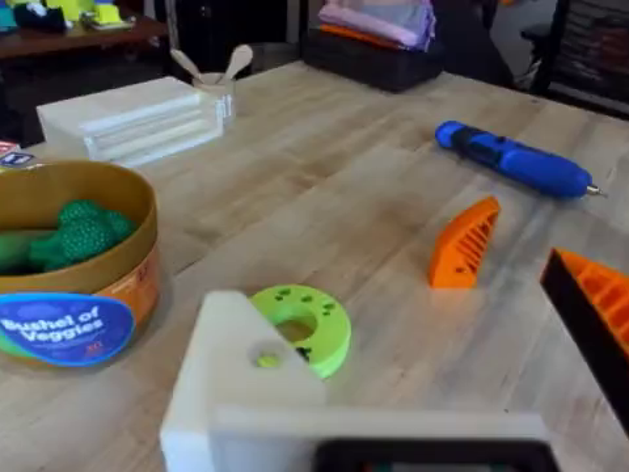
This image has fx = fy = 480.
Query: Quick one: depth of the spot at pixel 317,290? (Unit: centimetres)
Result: 42.0 centimetres.
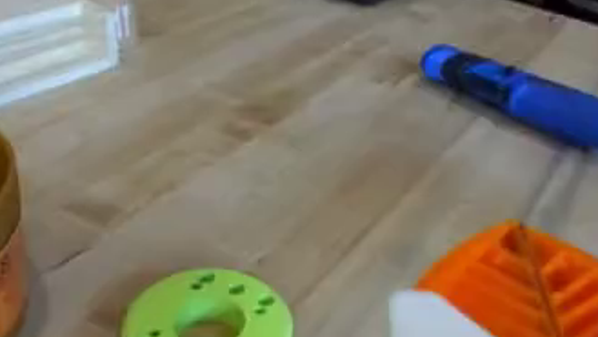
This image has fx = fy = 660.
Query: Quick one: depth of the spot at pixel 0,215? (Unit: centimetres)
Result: 30.1 centimetres.
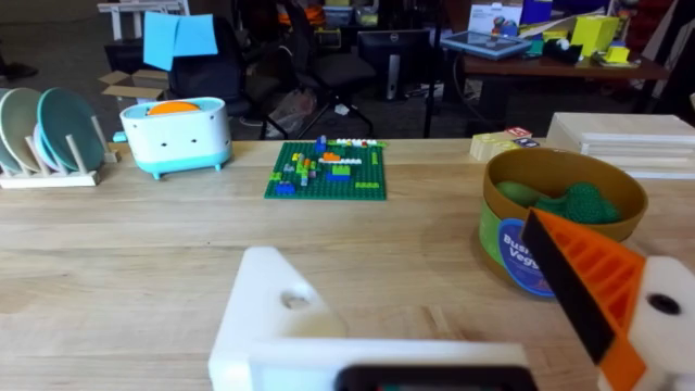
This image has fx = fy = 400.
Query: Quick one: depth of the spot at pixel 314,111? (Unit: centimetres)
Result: 269.2 centimetres.
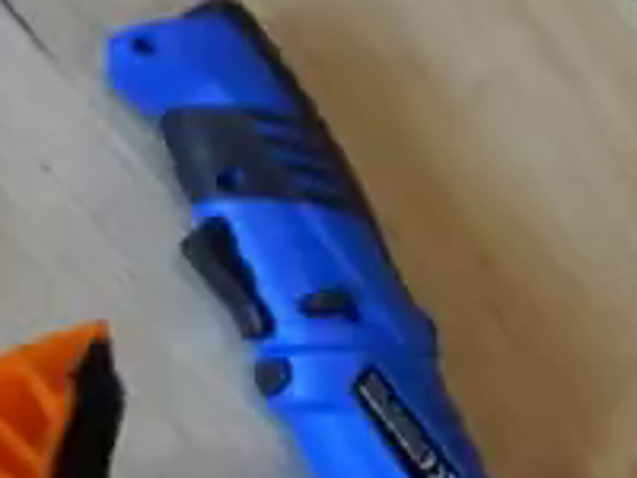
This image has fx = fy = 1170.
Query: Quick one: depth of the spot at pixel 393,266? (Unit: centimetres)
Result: 33.3 centimetres.
